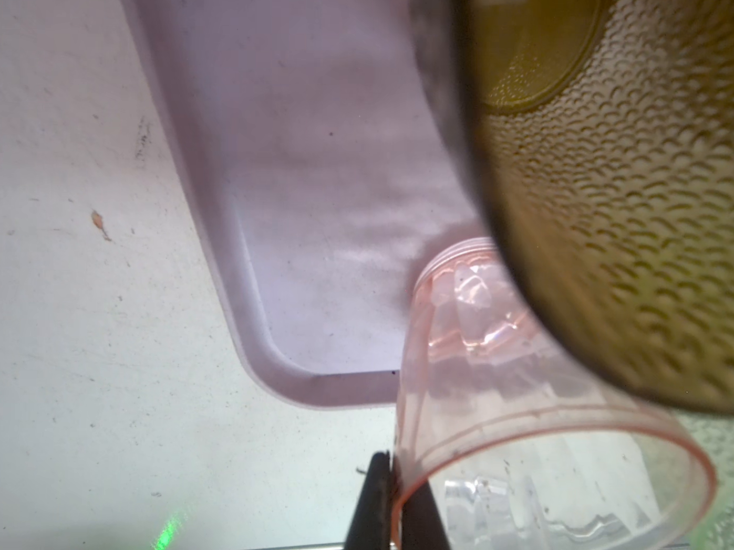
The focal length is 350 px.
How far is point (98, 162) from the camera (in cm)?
11.4
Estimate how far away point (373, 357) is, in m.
0.16
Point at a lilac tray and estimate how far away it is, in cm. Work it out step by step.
Pixel: (328, 203)
Edges: (190, 204), (435, 130)
Size in the image = √((435 - 190)² + (204 - 130)²) = 256 px
Actual size ≈ 8.5 cm
Distance from the camera = focal length · actual size / size in the image = 350 · 8.5 / 256 = 11.6 cm
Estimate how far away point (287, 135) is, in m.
0.11
